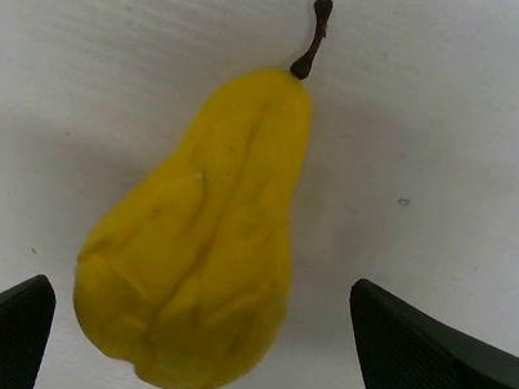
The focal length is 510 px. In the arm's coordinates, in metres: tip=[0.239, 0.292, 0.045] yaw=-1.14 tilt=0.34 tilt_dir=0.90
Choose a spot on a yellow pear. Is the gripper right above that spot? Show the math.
Yellow pear: at (183, 271)
Spot straight below the gripper: (200, 286)
Gap right in the image ≈ 0.000 m
Gap up in the image ≈ 0.022 m
Image right, in the arm's axes = (cos(yaw), sin(yaw)) = (cos(-1.14), sin(-1.14)) = (0.418, -0.909)
Image up, in the arm's axes = (-sin(yaw), cos(yaw)) = (0.909, 0.418)
Move = gap right × image right + gap up × image up = 0.000 × (0.418, -0.909) + 0.022 × (0.909, 0.418) = (0.020, 0.009) m
Goal = tip + move = (0.239, 0.292) + (0.020, 0.009) = (0.259, 0.301) m
Length of the move = √(0.020² + 0.009²) = 0.022 m
Lined up (within 0.02 m)? 0.022 ≥ 0.02, so no
